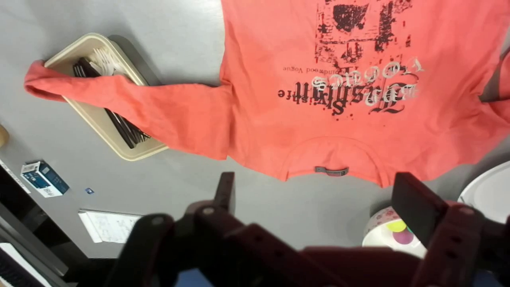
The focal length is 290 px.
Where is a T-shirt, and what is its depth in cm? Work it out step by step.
Pixel: (355, 76)
Opposite edges: (32, 93), (481, 93)
Apparent size = 481 − 32 = 449 px
Physical size ≈ 70.8 cm
Depth = focal length × physical size / apparent size = 290 × 70.8 / 449 = 45.7 cm
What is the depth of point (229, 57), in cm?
46.4
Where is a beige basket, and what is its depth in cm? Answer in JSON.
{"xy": [80, 49], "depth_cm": 47.5}
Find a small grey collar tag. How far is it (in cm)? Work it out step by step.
Pixel: (340, 172)
Opposite edges: (314, 171), (347, 172)
Apparent size = √((347 − 314)² + (172 − 171)²) = 33 px
Physical size ≈ 6.4 cm
Depth = focal length × physical size / apparent size = 290 × 6.4 / 33 = 56.2 cm
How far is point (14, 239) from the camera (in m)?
1.021
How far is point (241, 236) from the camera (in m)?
0.093
